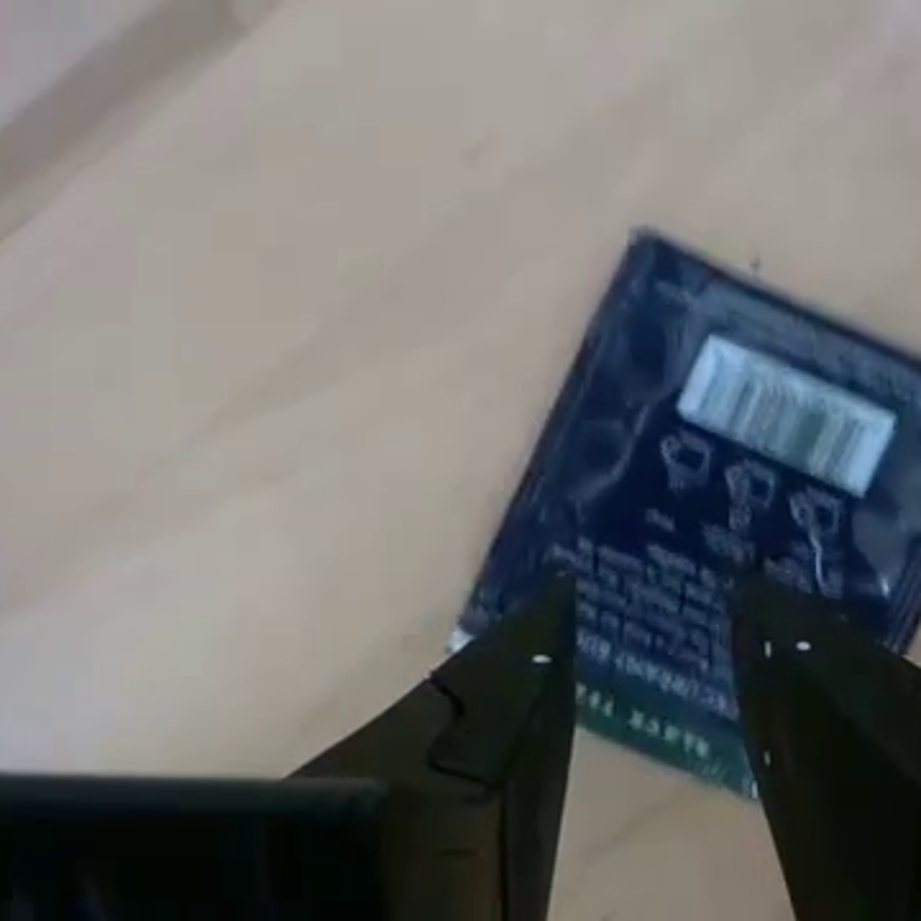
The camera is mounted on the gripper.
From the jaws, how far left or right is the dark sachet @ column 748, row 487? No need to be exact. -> 2 cm right, roughly.
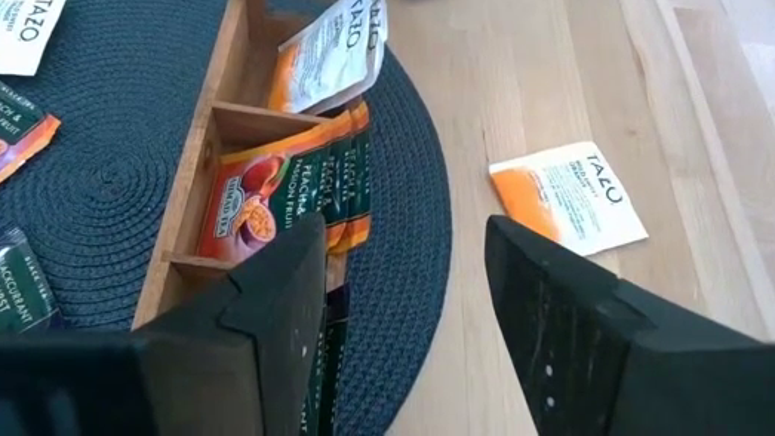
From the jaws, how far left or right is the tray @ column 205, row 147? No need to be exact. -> 8 cm left, roughly.
